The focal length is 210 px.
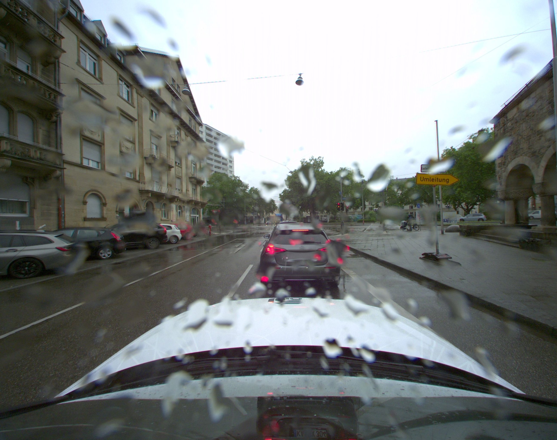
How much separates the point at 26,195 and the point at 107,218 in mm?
5232

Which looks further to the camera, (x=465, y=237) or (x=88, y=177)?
(x=88, y=177)

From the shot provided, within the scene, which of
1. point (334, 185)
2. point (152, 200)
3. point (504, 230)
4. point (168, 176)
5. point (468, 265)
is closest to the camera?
point (468, 265)

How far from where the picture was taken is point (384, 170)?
6775mm

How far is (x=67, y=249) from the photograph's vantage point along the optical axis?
725cm

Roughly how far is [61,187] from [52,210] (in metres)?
1.64

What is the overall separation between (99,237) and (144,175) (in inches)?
567

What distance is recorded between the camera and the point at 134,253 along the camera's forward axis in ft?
37.7

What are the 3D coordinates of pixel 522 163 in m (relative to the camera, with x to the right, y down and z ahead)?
(11.43, -2.60, 9.92)

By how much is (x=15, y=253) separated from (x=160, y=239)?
22.5 feet

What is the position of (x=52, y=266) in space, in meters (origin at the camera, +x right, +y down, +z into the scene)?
(-7.63, 1.57, 6.93)

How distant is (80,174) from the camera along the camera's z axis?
14657 millimetres

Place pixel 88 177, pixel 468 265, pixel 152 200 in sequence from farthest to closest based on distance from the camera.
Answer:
pixel 152 200, pixel 88 177, pixel 468 265

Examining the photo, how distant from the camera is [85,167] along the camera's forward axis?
1503 centimetres

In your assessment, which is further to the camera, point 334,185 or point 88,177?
point 334,185

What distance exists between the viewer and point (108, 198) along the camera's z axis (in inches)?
663

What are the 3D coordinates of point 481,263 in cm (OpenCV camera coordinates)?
(558, 122, 584)

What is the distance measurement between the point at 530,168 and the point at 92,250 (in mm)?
19972

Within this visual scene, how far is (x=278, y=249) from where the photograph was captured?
4326mm

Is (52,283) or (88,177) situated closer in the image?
(52,283)

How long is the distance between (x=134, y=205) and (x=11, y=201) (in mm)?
9023

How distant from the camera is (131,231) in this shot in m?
12.3

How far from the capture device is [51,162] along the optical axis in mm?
11930
